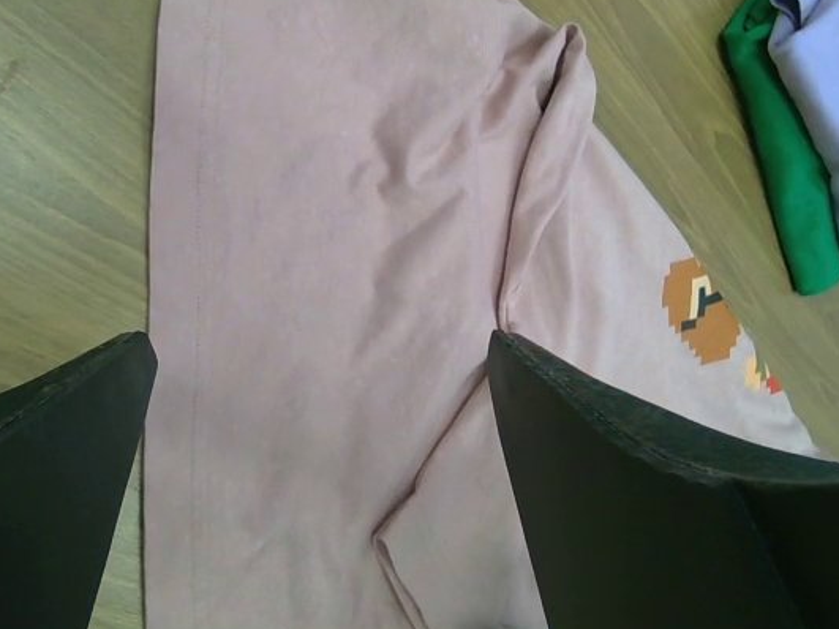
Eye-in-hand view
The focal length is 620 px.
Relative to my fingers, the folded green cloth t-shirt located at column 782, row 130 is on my right.
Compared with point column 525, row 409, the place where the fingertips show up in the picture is higher.
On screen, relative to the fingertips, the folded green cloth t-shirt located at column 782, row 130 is higher.
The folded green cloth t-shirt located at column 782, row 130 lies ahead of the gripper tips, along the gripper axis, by 0.276 m.
